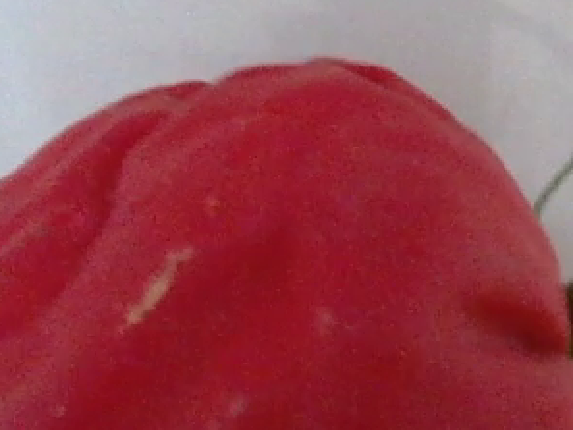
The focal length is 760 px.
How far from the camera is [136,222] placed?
2.40 inches

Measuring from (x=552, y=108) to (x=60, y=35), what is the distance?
61 mm

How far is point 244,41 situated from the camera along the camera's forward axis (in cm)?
9.1

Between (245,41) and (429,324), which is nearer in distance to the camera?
(429,324)

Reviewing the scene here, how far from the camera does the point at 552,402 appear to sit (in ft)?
0.188

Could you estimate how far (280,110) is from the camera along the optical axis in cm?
6.6

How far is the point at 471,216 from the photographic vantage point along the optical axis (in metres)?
0.066

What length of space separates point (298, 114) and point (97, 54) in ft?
0.129

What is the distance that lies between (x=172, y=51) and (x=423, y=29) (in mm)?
31

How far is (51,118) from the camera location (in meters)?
0.096

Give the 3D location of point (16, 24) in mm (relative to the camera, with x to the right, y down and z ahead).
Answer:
(-33, -24, 94)

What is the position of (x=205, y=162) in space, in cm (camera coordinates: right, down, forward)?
(-0.7, -0.4, 6.3)

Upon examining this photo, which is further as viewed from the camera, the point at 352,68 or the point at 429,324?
the point at 352,68

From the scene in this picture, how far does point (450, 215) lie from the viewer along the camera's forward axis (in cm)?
6.4

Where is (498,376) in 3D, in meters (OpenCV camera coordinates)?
(0.016, 0.012, 0.057)

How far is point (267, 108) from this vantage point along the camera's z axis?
0.066m

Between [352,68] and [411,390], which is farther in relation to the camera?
[352,68]

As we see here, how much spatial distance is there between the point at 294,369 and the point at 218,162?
0.018 meters

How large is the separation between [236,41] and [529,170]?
0.040m

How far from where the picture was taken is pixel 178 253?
0.189 feet
